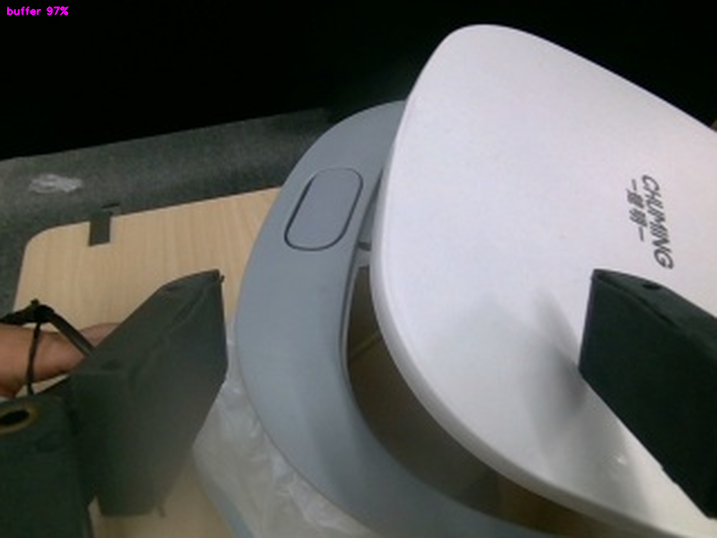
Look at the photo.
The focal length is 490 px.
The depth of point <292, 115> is 5.6 feet.
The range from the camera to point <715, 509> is 0.2 feet.
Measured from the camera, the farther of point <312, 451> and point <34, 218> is point <34, 218>.
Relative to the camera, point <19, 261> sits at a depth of 4.4 feet.
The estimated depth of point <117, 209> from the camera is 4.7 feet.
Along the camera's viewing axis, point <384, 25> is 4.4 feet out.
